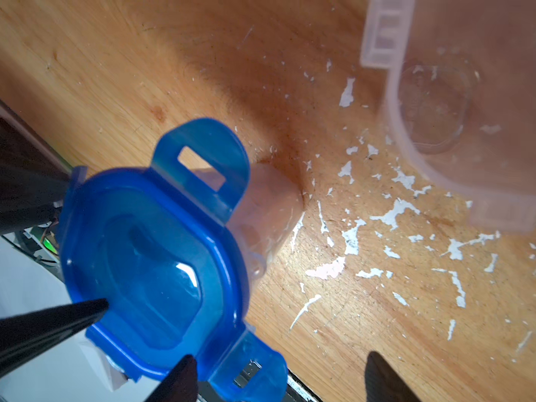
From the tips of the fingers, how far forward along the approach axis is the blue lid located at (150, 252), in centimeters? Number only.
1.8

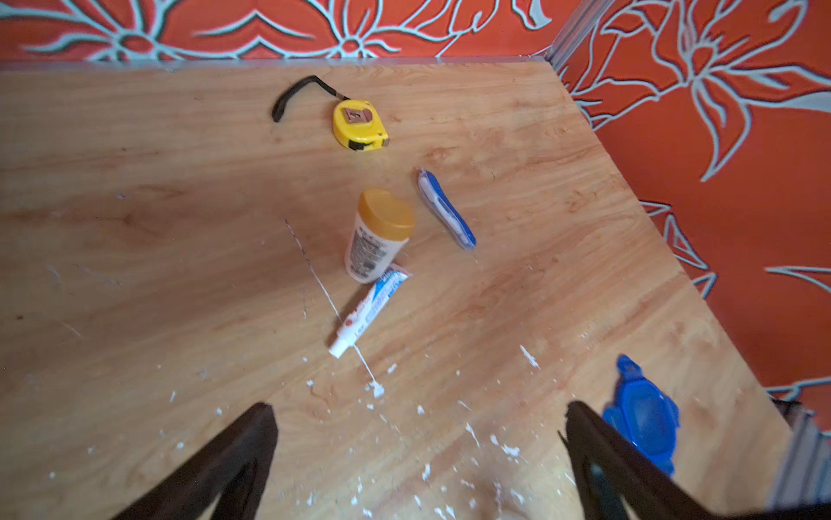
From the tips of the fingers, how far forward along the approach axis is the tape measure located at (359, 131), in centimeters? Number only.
29.1

